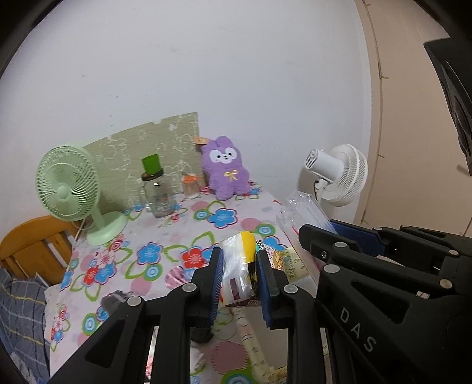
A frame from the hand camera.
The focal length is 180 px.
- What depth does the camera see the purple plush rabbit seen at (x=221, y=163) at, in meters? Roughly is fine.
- 0.57 meters
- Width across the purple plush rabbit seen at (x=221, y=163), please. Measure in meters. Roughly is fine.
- 0.12 meters
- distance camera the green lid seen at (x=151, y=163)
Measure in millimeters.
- 459 millimeters
